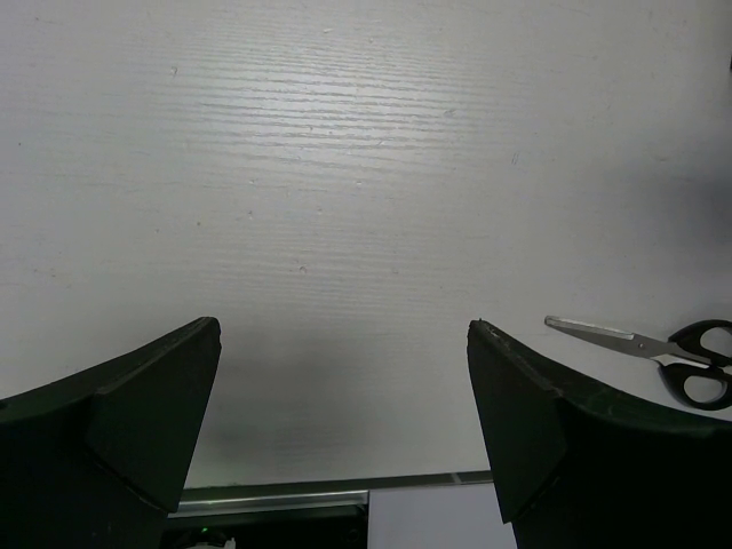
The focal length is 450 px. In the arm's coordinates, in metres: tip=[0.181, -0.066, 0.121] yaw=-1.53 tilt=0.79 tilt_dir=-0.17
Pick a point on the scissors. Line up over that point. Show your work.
Scissors: at (684, 359)
Spot straight below the gripper: (310, 285)
Offset right in the image ≈ 0.254 m
Offset up in the image ≈ -0.057 m
Image right, in the arm's axes = (cos(yaw), sin(yaw)) = (cos(-1.53), sin(-1.53)) = (0.041, -0.999)
Image up, in the arm's axes = (-sin(yaw), cos(yaw)) = (0.999, 0.041)
Move = offset right × image right + offset up × image up = 0.254 × (0.041, -0.999) + (-0.057) × (0.999, 0.041) = (-0.047, -0.256) m
New position = tip + move = (0.181, -0.066) + (-0.047, -0.256) = (0.134, -0.322) m
Distance to move = √((-0.047)² + (-0.256)²) = 0.260 m
Lined up before the move (within 0.02 m)? 0.260 ≥ 0.02, so no
